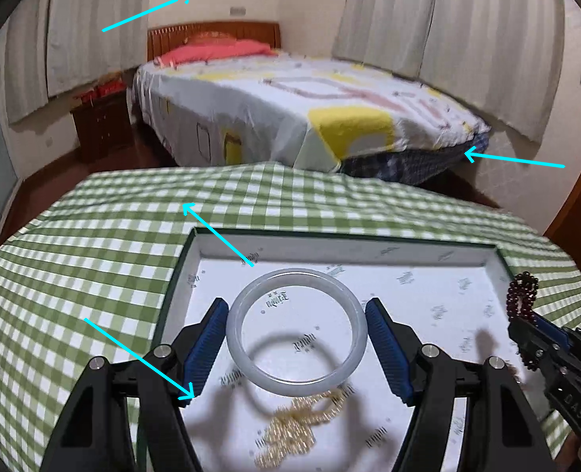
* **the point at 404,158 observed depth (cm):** 51.5
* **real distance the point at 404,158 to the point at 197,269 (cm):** 51.6
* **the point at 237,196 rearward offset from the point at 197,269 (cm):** 8.7
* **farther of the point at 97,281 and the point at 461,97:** point at 461,97
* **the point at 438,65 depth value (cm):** 104.3
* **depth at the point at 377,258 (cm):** 22.1
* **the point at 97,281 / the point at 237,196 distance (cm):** 19.0
